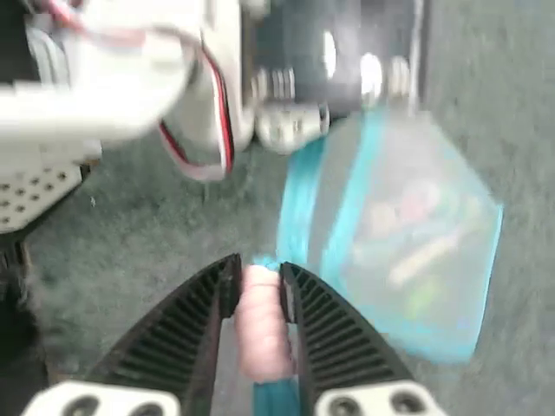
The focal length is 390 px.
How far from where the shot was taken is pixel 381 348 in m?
0.091

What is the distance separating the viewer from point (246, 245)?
292 millimetres

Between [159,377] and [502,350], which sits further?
[502,350]

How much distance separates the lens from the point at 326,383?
83mm

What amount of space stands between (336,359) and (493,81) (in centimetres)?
35.5

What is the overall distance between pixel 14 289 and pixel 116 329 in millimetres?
70

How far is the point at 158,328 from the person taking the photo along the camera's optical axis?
0.093 meters

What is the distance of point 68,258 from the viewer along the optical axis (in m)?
0.267

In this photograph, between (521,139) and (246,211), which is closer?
(246,211)

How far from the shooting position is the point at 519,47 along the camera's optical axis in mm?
365

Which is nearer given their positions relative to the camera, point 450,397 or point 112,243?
point 112,243

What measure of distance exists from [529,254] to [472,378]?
131 mm

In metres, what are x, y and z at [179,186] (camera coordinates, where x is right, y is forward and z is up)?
(-0.076, 0.280, 0.016)

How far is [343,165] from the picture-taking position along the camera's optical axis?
0.309 m

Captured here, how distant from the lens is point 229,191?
288 millimetres

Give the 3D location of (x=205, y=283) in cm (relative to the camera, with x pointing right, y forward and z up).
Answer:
(-2.4, 11.6, -2.2)

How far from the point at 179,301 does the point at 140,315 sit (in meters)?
0.196

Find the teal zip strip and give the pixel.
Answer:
[299,204]
